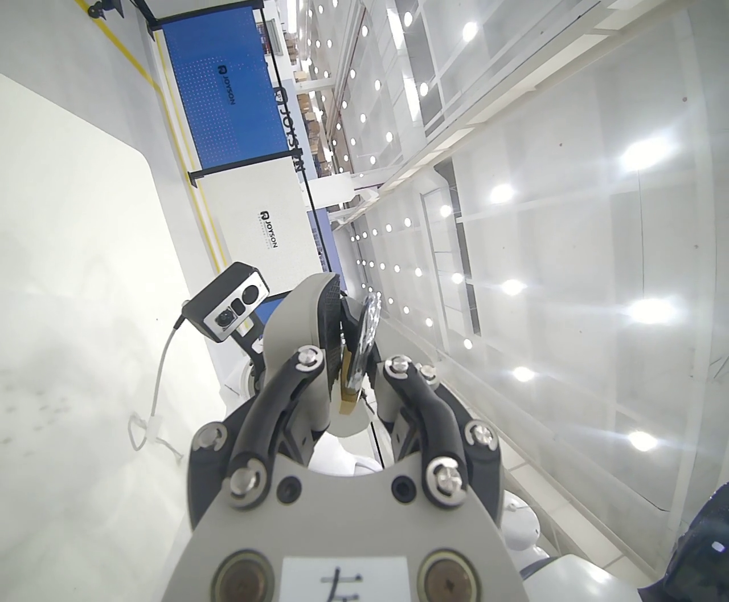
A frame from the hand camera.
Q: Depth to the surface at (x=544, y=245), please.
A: 5.60 m
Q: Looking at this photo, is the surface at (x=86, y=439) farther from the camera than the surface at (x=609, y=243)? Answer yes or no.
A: no
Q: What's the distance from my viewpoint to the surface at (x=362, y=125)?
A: 8.57 m
